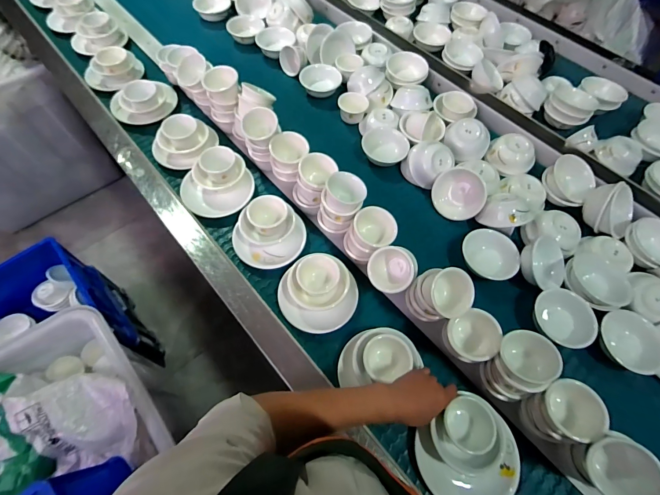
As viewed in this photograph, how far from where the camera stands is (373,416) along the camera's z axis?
17.17 inches

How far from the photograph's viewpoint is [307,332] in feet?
1.994

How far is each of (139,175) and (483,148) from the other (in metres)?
0.789

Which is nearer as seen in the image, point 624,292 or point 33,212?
point 624,292

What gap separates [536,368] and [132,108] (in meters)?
0.993

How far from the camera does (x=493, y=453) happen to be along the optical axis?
1.601 ft

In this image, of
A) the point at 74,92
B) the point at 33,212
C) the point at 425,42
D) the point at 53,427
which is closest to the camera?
the point at 53,427

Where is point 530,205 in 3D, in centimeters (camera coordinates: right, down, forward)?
(44.8, -9.4, 73.4)

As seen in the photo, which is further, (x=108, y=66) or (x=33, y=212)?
(x=33, y=212)

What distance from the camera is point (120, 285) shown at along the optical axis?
57.75 inches

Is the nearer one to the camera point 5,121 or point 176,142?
point 176,142

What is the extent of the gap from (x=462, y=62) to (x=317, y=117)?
1.458 feet

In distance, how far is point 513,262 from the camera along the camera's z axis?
26.03 inches

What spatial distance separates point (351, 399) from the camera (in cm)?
43.5

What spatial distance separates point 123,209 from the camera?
5.160 feet

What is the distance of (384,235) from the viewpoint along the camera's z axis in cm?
60.9

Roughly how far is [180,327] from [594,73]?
5.575 ft

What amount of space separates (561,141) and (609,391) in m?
0.562

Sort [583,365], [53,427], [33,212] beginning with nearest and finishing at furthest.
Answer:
[583,365]
[53,427]
[33,212]

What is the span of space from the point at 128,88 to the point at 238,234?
18.67 inches

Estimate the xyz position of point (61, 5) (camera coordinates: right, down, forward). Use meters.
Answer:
(-0.779, -0.701, 0.956)

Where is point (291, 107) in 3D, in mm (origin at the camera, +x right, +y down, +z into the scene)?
(-106, -384, 906)

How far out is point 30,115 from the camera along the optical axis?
1.287 m
